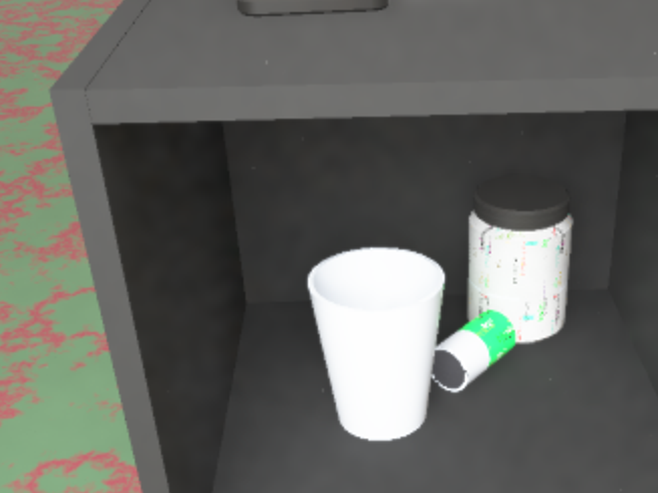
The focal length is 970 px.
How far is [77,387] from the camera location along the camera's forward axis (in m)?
1.176

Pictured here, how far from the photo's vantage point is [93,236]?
0.398 metres

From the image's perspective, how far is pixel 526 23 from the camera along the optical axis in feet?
1.438

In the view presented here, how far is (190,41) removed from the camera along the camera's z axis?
1.404 ft

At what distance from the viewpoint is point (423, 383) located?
1.930 feet

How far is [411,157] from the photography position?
710mm

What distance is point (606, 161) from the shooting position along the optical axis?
70.7 centimetres
